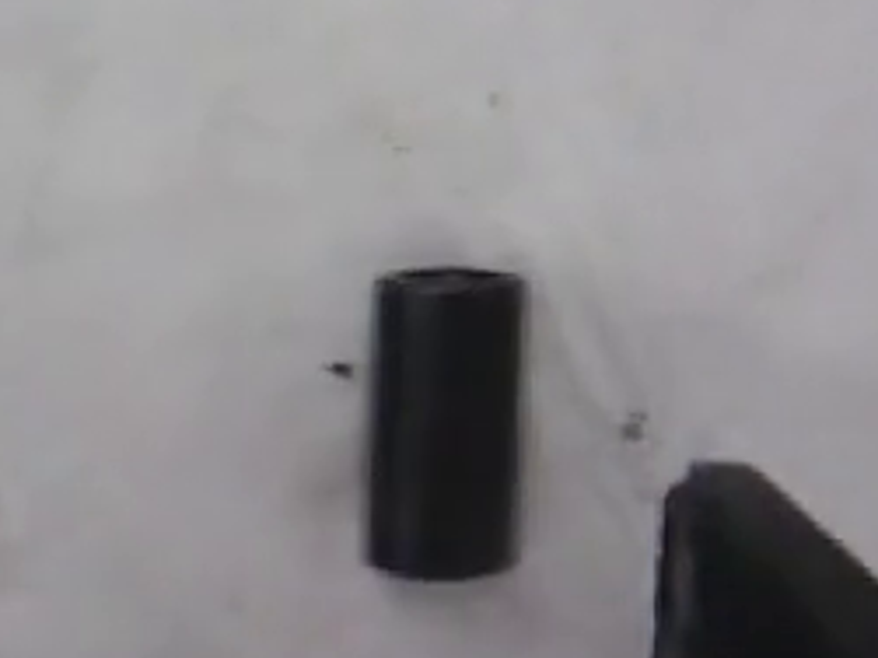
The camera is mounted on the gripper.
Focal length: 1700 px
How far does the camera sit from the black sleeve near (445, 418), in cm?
About 19.5cm
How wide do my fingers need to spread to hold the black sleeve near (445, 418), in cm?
About 1.9cm
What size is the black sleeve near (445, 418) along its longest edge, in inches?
About 1.4in
